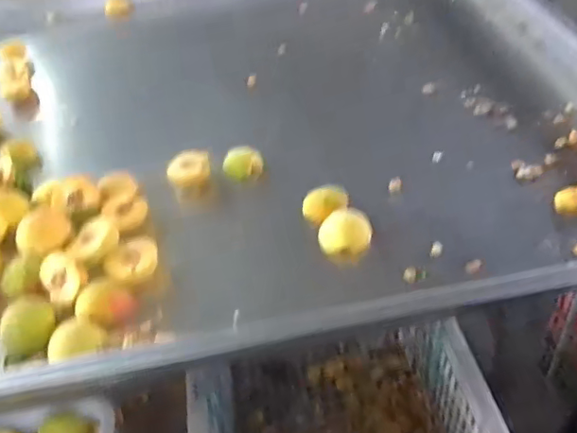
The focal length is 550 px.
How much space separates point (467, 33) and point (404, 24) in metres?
0.118

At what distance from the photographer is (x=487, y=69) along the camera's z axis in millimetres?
900

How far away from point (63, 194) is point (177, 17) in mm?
724

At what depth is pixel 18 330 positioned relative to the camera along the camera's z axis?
59.7cm

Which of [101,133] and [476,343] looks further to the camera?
[101,133]

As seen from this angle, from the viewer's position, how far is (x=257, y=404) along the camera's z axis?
922mm

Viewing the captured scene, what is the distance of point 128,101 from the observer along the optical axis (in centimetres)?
138.2

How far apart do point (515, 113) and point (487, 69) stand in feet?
0.412

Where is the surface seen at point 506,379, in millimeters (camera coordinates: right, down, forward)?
(308, 230, 774)

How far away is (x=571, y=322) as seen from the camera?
2.679ft

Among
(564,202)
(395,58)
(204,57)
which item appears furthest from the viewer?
(204,57)

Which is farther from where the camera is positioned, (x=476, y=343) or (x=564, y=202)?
(x=476, y=343)

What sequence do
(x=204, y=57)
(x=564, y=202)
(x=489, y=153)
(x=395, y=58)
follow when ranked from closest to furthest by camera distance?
(x=564, y=202) < (x=489, y=153) < (x=395, y=58) < (x=204, y=57)

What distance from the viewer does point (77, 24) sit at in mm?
1291

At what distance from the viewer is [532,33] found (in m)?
0.968

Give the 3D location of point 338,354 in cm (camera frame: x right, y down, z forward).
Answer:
(9.1, 25.2, 100.5)

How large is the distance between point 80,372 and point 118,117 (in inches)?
36.99

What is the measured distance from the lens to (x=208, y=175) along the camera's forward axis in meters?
0.747

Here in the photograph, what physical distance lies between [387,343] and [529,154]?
0.438 metres

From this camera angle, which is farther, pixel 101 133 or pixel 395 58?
pixel 101 133

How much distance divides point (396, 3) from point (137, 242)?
73.5 cm

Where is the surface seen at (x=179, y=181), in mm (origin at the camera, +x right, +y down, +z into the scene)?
(-148, -47, 744)

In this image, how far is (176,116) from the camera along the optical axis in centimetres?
139.6
